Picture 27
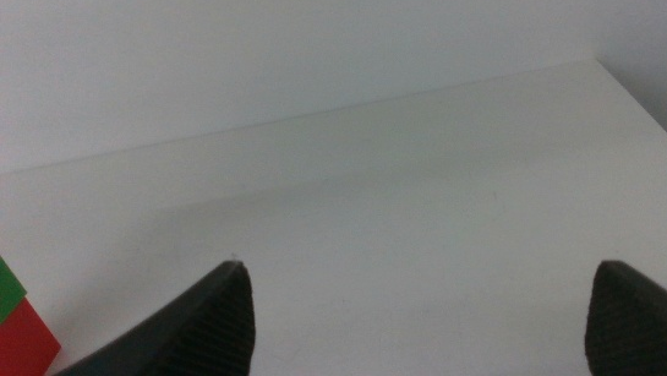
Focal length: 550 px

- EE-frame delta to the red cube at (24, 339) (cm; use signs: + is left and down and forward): 24, 16, 18
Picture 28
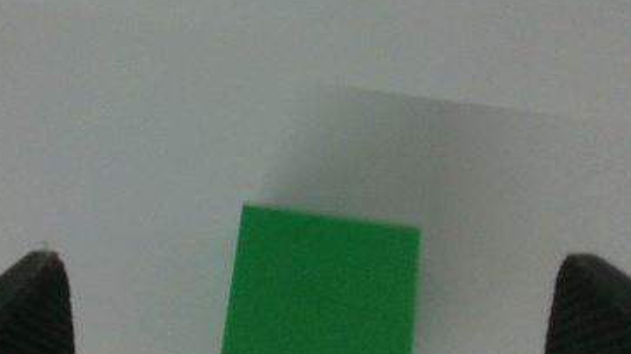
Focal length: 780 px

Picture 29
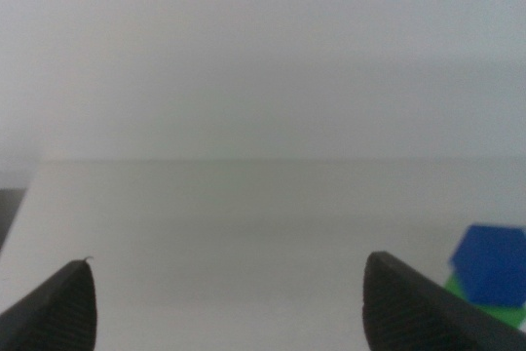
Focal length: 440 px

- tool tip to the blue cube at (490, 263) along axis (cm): 21
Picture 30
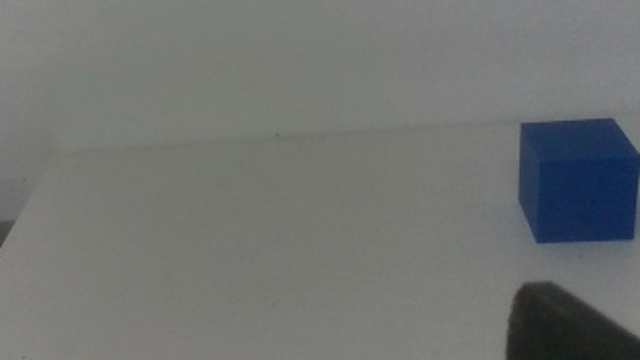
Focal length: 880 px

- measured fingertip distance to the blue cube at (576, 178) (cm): 39
